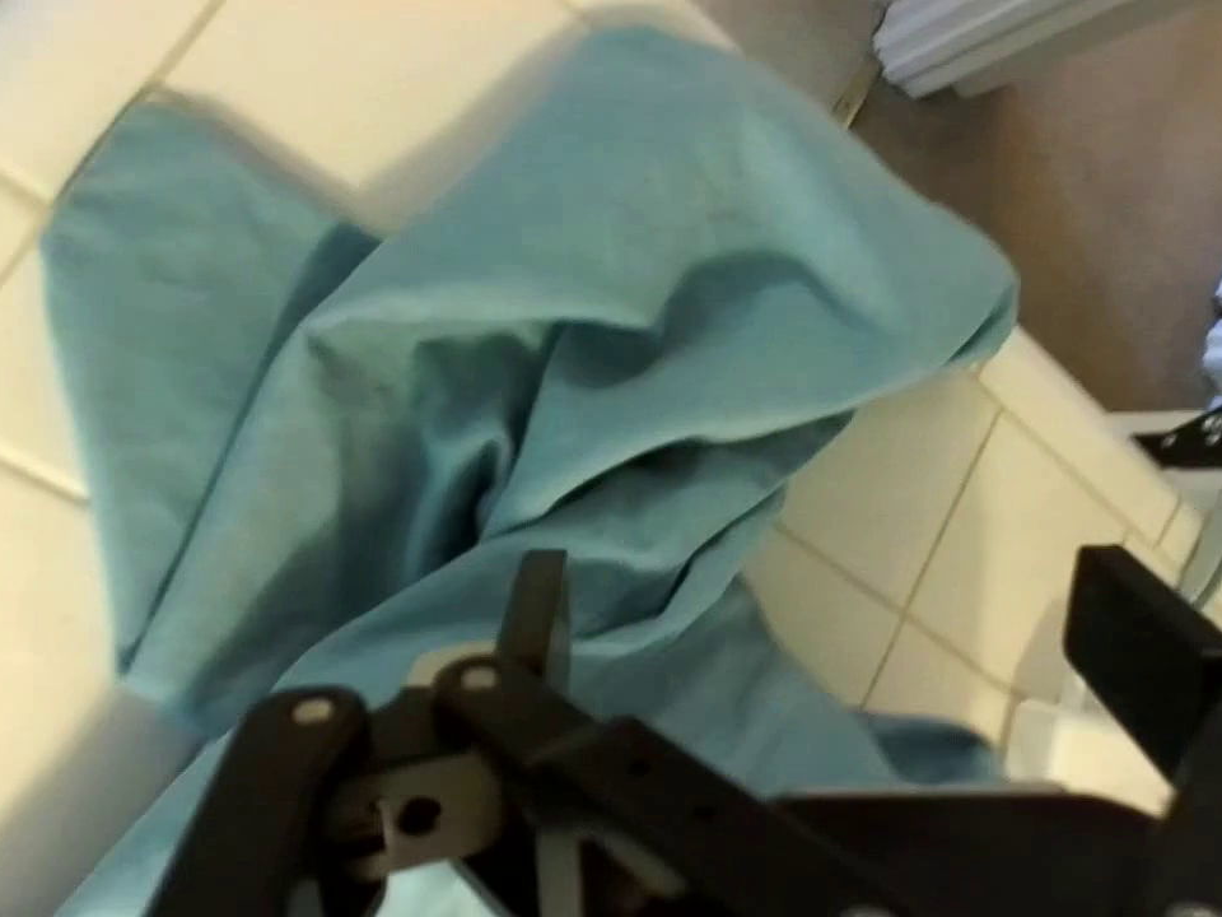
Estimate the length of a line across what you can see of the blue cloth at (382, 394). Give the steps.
Physical size: about 24.3 cm
Edges: (64, 377), (843, 419)
Size in pixels = sqrt((843 - 64)^2 + (419 - 377)^2) = 780 px
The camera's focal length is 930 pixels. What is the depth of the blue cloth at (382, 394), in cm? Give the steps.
Depth = focal length * physical size / size in pixels = 930 * 24.3 / 780 = 29.0 cm
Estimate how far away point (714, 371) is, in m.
0.300
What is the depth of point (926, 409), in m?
0.413
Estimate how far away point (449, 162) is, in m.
0.309
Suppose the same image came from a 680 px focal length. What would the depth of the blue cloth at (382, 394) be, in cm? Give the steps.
Depth = focal length * physical size / size in pixels = 680 * 24.3 / 780 = 21.2 cm
